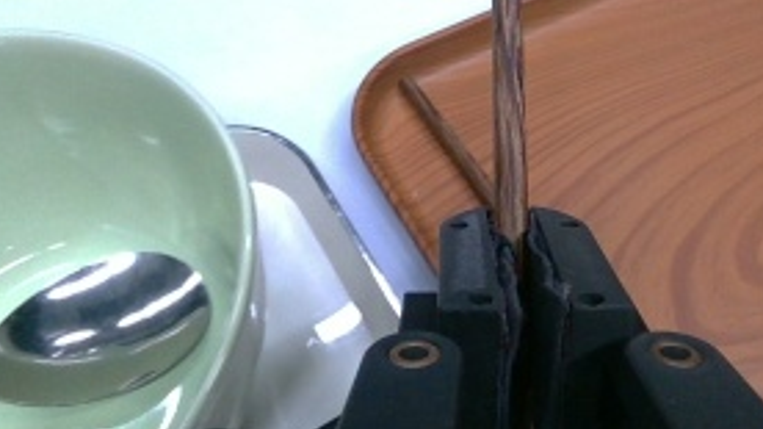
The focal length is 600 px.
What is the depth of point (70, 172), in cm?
14.9
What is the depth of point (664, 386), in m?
0.067
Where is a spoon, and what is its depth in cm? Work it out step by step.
Pixel: (109, 327)
Edge pixels: (15, 311), (62, 405)
Size in the image = √((62 − 15)² + (405 − 311)²) = 105 px
True size ≈ 2.4 cm
Depth = focal length × true size ÷ size in the image = 600 × 2.4 ÷ 105 = 13.7 cm
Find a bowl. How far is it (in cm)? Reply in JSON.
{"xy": [51, 161], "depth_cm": 14.6}
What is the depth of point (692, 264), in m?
0.177
